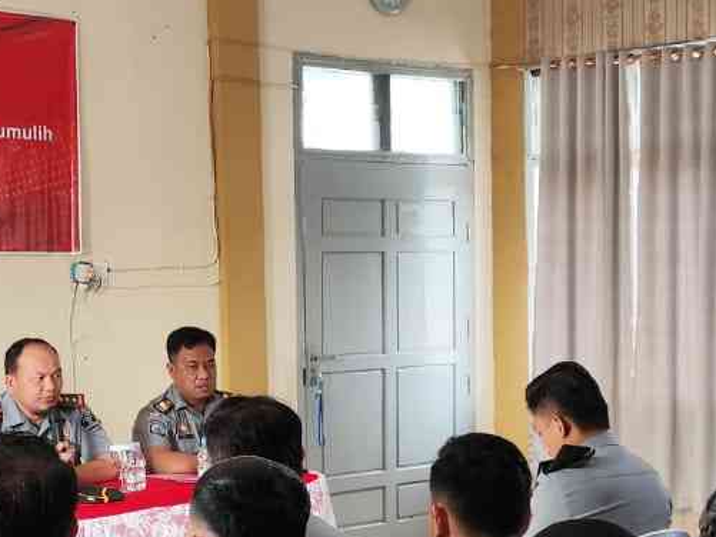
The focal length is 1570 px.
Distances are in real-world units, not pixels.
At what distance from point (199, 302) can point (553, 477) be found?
312cm

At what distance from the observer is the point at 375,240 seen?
23.9 ft

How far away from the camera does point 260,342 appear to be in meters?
6.83

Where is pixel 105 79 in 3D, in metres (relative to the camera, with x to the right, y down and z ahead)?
(-1.01, -0.76, 6.43)

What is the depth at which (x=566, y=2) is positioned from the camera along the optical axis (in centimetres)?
746

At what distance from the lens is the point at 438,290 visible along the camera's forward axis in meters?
7.53

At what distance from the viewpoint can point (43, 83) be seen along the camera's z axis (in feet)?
20.5

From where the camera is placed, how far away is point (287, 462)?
3.61 m

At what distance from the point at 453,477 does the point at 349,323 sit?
4.58 m

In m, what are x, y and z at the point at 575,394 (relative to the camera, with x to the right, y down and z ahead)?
(0.55, 0.32, 3.91)

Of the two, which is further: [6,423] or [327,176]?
[327,176]

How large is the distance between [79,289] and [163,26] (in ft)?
3.82

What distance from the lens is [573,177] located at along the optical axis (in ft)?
24.3

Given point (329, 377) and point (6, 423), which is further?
point (329, 377)

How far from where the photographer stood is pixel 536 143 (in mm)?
7655

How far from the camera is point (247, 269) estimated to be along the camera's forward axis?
680 centimetres

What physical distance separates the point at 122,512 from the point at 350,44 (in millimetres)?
3186

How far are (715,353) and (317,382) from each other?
1.77m

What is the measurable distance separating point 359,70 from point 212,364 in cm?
213

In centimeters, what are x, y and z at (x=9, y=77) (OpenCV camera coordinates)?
(-133, -73, 615)
